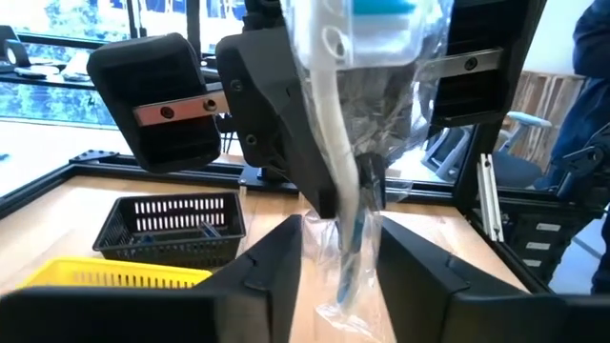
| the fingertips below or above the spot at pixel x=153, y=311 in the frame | Above |
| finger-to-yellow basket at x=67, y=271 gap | 12.0 inches |
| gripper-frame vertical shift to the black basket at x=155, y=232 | 6.4 inches down |
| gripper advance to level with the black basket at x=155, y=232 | 10.5 inches |
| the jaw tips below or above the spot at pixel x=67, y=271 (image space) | Above |
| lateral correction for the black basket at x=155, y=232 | Left |
